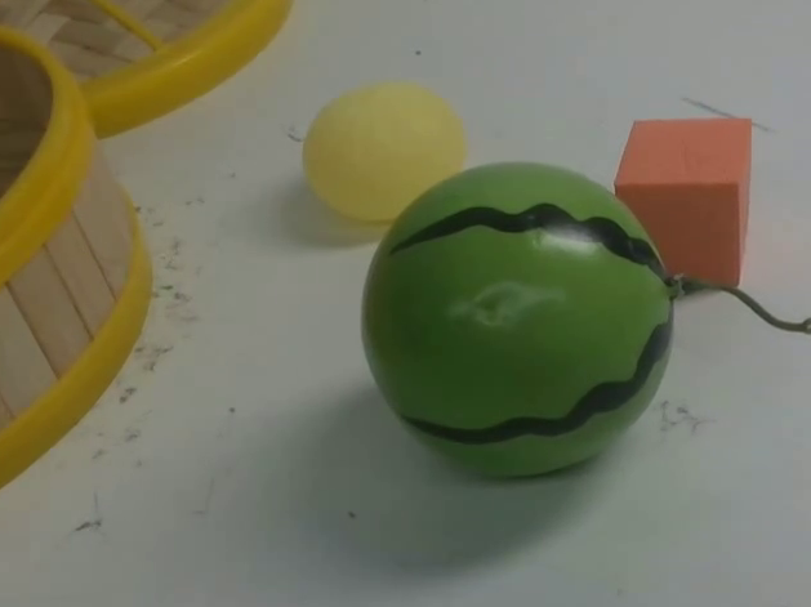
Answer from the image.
The width across the green watermelon ball at [516, 286] works out to 73 millimetres.
From the lens, the smooth pale yellow bun at [384, 144] is about 379 millimetres away.
The range from the camera to the green watermelon ball at [516, 286] is 255 millimetres.
